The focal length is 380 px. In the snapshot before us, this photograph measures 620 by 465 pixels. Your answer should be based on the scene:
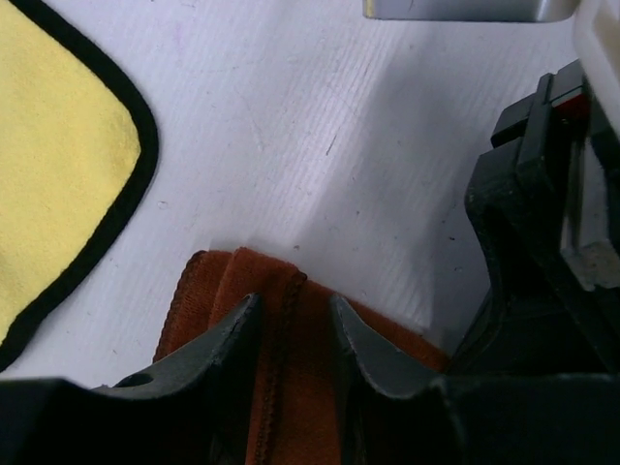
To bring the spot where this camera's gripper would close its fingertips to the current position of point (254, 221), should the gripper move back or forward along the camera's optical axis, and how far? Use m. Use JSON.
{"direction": "forward", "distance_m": 0.024}

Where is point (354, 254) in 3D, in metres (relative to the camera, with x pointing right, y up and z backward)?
(0.017, -0.008, -0.170)

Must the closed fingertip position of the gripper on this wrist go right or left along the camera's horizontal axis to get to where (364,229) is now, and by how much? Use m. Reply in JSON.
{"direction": "right", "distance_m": 0.030}

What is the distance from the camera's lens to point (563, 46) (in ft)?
0.493

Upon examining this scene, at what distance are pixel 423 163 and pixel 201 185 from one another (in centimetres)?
10.0

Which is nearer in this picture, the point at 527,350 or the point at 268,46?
the point at 527,350

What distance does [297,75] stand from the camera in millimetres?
163

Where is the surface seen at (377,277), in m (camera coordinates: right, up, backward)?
(0.027, -0.019, -0.170)

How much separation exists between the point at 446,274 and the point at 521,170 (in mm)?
101

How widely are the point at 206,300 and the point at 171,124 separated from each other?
0.081 m

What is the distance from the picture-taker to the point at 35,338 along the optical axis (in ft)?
0.628

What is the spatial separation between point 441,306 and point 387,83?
0.327ft

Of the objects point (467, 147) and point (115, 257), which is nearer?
point (467, 147)

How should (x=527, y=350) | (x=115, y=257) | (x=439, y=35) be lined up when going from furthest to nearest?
(x=115, y=257), (x=439, y=35), (x=527, y=350)

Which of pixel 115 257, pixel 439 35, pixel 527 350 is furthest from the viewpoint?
pixel 115 257

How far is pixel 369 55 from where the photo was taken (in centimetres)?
15.9

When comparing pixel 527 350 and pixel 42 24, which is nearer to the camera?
pixel 527 350

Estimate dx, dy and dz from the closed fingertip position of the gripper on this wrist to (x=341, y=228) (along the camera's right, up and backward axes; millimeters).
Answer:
(19, 28, -21)

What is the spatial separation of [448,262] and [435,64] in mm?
84

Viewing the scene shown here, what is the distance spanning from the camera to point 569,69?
9.8cm

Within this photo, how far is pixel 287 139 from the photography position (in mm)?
167

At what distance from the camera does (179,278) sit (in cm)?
17.2

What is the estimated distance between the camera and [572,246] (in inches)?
2.46

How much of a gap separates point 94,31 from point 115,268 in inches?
4.31

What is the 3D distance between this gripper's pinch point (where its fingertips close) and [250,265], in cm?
2.6

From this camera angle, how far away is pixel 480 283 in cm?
16.5

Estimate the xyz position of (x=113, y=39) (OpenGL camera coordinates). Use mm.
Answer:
(-92, 89, -169)
